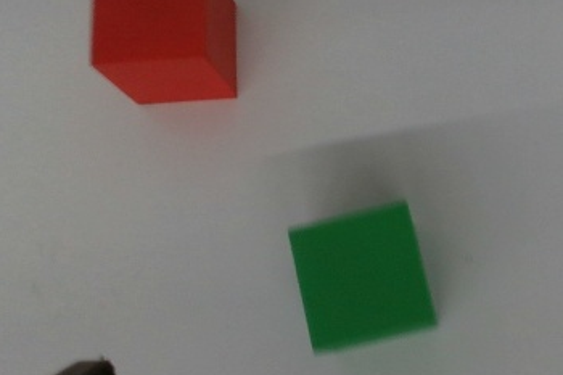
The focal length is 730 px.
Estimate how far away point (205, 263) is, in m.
0.34
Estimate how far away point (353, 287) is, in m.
0.28
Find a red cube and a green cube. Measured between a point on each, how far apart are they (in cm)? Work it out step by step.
Red cube: pixel (164, 26), depth ~ 31.2 cm
Green cube: pixel (362, 274), depth ~ 27.9 cm
Gap across the image ~ 13.5 cm
Depth gap = 31.2 - 27.9 = 3.3 cm
Distance = sqrt(gap across the image**2 + depth gap**2) = sqrt(13.5**2 + 3.3**2) = 13.9 cm
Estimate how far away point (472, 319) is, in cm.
32.2
